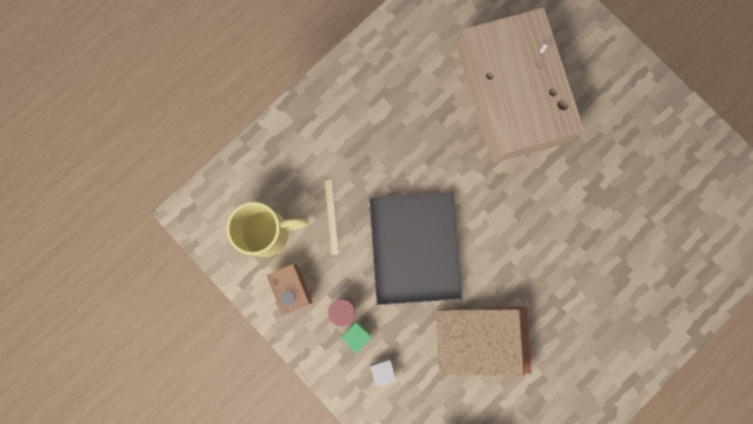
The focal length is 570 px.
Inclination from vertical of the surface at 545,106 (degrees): 90°
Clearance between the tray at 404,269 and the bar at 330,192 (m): 0.052 m
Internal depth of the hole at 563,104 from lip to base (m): 0.031 m
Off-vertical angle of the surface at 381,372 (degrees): 90°
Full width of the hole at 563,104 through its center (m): 0.017 m
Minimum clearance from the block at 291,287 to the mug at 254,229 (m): 0.027 m
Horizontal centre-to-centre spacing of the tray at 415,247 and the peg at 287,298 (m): 0.197 m
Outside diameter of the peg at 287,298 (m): 0.021 m
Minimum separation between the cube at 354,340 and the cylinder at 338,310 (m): 0.006 m
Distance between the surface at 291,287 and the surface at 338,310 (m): 0.074 m
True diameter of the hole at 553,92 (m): 0.013 m
